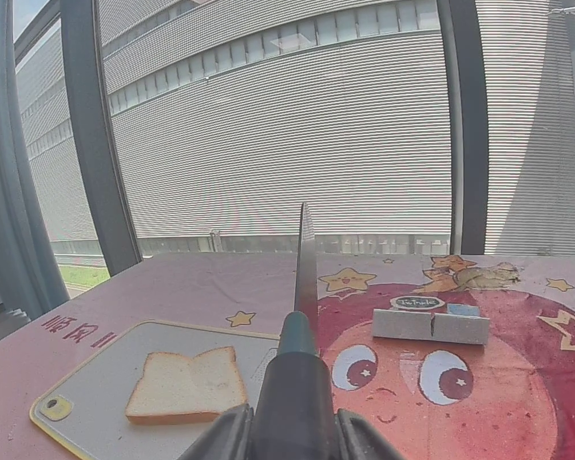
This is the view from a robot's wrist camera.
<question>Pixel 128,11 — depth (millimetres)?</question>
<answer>Roughly 1078 mm.</answer>
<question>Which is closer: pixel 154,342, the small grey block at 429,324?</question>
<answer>Should be the small grey block at 429,324.</answer>
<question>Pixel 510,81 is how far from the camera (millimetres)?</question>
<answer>Approximately 616 mm.</answer>
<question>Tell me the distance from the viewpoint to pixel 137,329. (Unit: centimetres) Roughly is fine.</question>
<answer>It's 35 cm away.</answer>
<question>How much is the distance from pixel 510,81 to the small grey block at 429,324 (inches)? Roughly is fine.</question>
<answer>Estimated: 29 in.</answer>
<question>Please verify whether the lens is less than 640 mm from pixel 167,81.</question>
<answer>no</answer>
